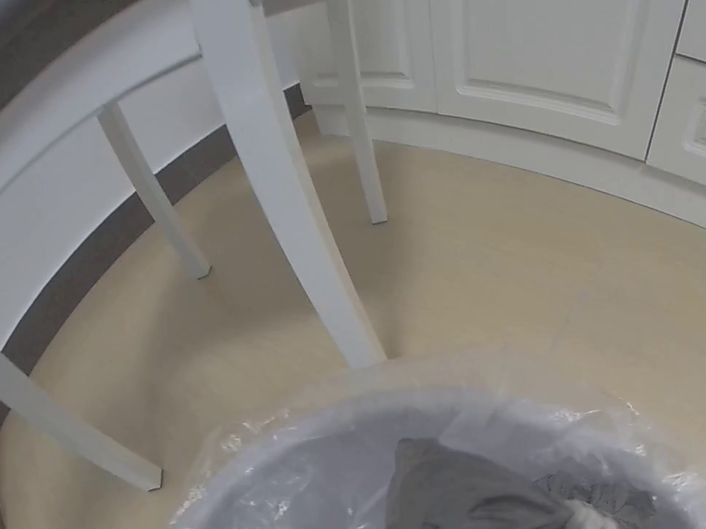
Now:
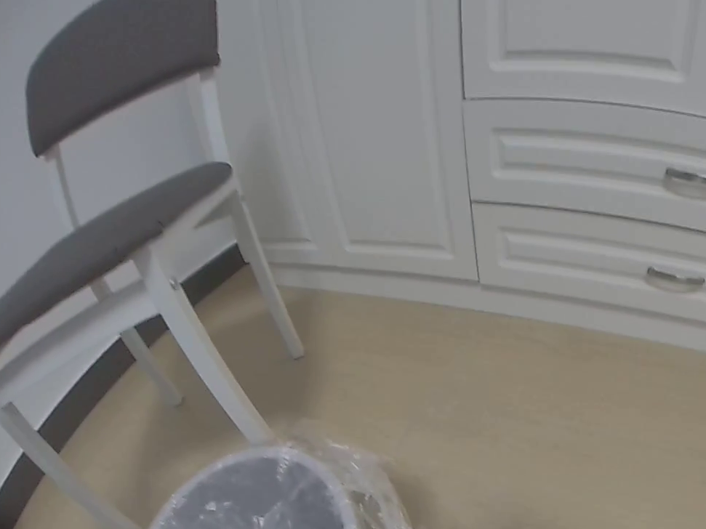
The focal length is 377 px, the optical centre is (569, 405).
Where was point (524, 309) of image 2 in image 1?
[691, 210]
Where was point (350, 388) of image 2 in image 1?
[463, 272]
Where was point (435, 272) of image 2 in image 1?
[585, 139]
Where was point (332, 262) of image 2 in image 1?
[432, 108]
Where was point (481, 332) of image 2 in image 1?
[636, 228]
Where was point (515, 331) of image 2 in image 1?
[678, 236]
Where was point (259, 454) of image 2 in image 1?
[451, 404]
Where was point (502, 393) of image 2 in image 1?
[679, 314]
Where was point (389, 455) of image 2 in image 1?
[534, 378]
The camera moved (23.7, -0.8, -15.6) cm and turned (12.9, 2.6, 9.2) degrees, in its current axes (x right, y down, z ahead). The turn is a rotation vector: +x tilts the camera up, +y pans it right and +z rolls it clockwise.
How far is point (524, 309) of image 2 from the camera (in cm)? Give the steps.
Same point in image 1: (691, 210)
Lens distortion: too large to triangulate
Estimated depth ≈ 82.0 cm
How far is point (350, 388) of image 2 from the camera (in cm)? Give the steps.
Same point in image 1: (463, 272)
Lens distortion: too large to triangulate
Estimated depth ≈ 66.9 cm
